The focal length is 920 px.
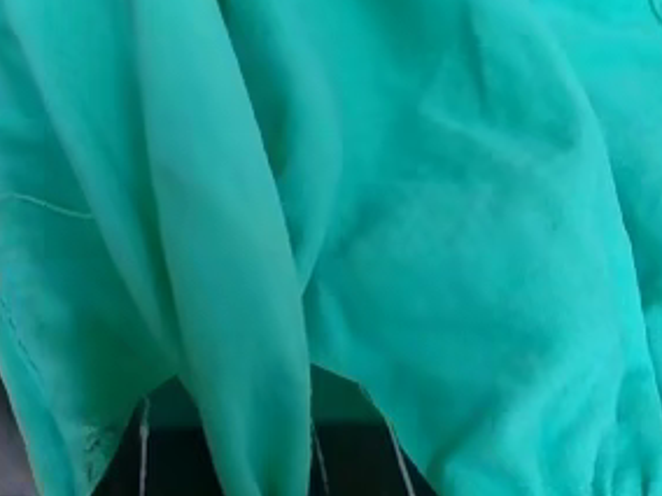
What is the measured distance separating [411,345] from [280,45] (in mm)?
39

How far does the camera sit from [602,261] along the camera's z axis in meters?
0.111

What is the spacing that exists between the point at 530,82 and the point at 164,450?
7.0 cm

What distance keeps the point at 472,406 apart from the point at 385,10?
0.052 meters

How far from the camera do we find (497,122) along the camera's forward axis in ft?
0.380

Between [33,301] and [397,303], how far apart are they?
1.61 inches

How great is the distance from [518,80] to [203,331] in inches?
2.41

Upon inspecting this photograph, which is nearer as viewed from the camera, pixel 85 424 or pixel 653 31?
pixel 85 424

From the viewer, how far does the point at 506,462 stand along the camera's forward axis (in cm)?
10.1

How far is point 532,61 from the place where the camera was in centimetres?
11.8

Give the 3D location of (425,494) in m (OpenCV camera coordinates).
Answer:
(0.007, 0.019, 0.070)

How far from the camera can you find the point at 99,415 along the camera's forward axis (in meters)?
0.093

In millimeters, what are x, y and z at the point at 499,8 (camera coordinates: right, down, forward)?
(21, -30, 120)

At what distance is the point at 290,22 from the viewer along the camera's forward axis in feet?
0.378

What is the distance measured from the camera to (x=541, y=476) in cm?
10.4

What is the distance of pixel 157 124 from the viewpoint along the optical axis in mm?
84

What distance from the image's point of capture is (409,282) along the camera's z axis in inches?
4.20

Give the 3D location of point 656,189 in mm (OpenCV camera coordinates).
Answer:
(41, -7, 123)
